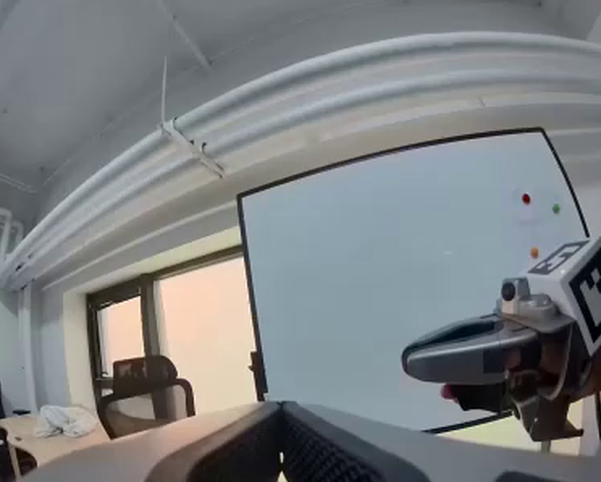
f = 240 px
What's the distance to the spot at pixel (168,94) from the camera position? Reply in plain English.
About 1614 mm from the camera.
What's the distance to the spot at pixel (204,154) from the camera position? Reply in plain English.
About 1032 mm from the camera.
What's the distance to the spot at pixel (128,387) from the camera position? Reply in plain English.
About 818 mm from the camera.
